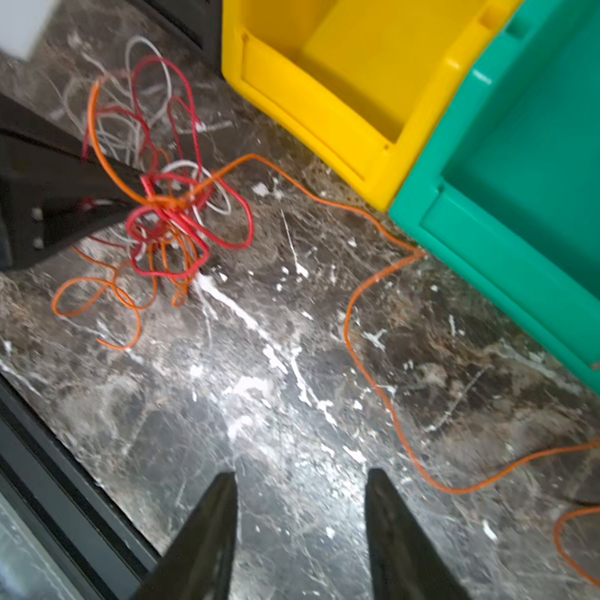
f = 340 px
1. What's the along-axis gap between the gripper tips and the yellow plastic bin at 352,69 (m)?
0.174 meters.
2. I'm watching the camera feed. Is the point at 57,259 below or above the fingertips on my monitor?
Above.
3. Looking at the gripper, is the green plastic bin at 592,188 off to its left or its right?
Right.
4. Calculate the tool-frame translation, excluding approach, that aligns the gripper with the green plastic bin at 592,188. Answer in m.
Right: 0.144 meters / up: 0.059 meters.
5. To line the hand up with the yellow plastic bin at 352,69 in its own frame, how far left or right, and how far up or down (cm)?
Right: 3.0 centimeters / up: 11.2 centimeters.
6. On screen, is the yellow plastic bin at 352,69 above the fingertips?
Yep.
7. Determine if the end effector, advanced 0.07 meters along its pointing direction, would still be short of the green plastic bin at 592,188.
Yep.
